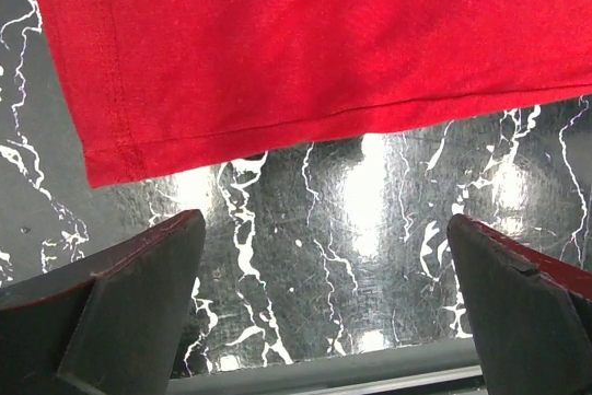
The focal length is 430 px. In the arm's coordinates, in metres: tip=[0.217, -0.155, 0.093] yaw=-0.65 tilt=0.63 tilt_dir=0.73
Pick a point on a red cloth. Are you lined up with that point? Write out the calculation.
Red cloth: pixel (219, 32)
Going straight down, the gripper lands at: (306, 166)
Error right in the picture ≈ -0.042 m
Error up in the picture ≈ 0.069 m
Picture right, in the arm's axes = (cos(yaw), sin(yaw)) = (cos(-0.65), sin(-0.65)) = (0.796, -0.605)
Picture up, in the arm's axes = (-sin(yaw), cos(yaw)) = (0.605, 0.796)
Move = error right × picture right + error up × picture up = -0.042 × (0.796, -0.605) + 0.069 × (0.605, 0.796) = (0.008, 0.080) m
Target = tip + move = (0.217, -0.155) + (0.008, 0.080) = (0.225, -0.075) m
Distance to move = √(0.008² + 0.080²) = 0.080 m
Lined up (within 0.02 m)? 0.080 ≥ 0.02, so no
